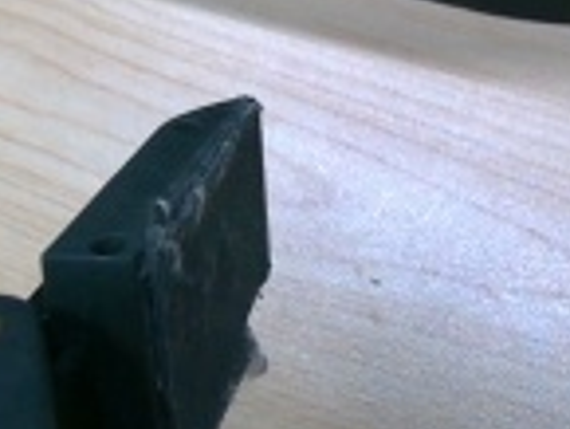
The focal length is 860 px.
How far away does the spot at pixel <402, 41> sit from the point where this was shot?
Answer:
15.1 centimeters.
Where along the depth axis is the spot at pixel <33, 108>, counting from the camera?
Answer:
16.0 centimeters.
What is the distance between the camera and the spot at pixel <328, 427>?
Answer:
12.0 centimeters.
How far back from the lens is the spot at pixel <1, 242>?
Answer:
14.7 centimeters.
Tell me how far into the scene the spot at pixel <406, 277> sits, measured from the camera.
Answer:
12.8 centimeters.
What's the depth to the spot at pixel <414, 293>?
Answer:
12.7 centimeters.
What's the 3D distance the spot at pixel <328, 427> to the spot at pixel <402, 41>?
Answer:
6.9 centimeters.
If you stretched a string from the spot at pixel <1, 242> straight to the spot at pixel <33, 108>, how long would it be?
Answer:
2.6 centimeters.
